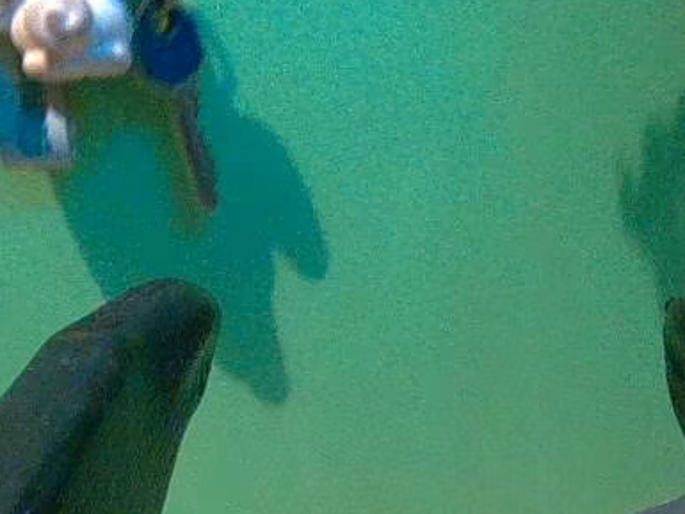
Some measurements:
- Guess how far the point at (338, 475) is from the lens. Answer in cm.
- 23.3 cm
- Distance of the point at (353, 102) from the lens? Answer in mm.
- 176 mm
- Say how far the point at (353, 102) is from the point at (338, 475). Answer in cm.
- 12.2 cm
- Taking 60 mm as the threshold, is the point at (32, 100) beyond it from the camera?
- yep
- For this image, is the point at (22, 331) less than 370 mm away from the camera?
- yep
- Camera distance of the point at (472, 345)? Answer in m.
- 0.220 m
